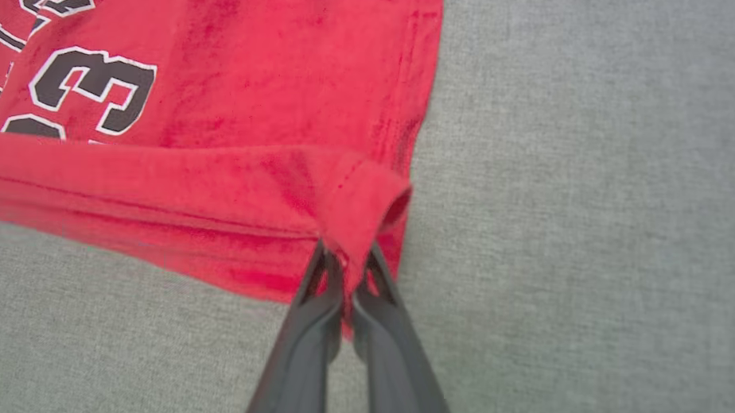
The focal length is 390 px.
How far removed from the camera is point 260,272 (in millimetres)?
168

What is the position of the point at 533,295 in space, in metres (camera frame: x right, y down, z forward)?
(0.064, 0.035, 0.154)

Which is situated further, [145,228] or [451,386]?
[145,228]

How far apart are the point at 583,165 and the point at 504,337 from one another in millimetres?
79

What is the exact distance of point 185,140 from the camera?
0.189m

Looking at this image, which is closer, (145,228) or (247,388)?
(247,388)

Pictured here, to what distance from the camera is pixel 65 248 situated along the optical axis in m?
0.181

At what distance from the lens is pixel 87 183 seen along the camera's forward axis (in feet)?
0.576

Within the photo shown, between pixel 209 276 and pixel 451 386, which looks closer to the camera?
pixel 451 386

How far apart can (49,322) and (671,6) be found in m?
0.337

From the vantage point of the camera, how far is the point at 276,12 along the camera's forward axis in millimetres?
211

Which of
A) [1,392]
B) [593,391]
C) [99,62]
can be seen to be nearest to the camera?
[593,391]

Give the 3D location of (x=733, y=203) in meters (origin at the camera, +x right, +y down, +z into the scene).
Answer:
(0.146, -0.001, 0.159)

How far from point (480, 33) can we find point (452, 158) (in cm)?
7.0

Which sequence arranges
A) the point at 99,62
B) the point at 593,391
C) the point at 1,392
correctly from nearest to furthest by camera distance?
1. the point at 593,391
2. the point at 1,392
3. the point at 99,62

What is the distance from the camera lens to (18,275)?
7.09 inches

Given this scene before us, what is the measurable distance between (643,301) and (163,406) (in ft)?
0.649

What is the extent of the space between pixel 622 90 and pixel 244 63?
0.590 ft

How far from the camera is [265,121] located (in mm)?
189

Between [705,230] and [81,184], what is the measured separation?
0.886ft

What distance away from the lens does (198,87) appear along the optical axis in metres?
0.198

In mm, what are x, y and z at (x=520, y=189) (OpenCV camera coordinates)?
(64, -7, 168)

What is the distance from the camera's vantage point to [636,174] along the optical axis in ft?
0.545
